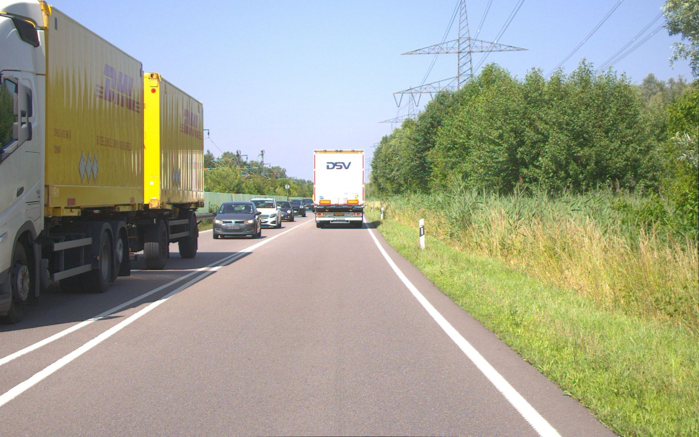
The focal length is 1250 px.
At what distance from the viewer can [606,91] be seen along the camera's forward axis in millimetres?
46109

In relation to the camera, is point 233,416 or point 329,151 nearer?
point 233,416

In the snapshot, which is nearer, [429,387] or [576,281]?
[429,387]

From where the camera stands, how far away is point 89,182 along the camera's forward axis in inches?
697

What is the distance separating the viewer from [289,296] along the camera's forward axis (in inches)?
750

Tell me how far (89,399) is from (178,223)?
17.8 metres

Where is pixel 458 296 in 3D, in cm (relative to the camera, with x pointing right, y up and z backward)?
(172, -127, -1927)

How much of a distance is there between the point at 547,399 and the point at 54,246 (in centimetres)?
890

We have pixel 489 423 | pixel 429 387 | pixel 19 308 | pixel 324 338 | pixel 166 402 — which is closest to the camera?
pixel 489 423

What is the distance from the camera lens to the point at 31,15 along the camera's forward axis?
16143mm

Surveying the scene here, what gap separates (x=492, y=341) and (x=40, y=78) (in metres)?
6.40

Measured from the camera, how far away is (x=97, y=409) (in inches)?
354

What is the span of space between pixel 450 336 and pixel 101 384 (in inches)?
188

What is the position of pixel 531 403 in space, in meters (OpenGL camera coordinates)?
(1.37, -1.40, -9.32)

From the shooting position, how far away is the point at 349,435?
8006mm

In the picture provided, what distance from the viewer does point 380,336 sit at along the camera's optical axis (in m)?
13.8

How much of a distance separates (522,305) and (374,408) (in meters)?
7.80

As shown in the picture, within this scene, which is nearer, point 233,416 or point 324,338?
point 233,416

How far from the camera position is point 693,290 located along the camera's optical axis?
45.6 ft

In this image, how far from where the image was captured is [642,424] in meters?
8.24

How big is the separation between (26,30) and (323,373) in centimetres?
713

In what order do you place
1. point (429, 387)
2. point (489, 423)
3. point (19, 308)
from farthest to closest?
point (19, 308) → point (429, 387) → point (489, 423)

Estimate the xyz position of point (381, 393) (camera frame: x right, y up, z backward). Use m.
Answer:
(0.27, -1.39, -9.78)
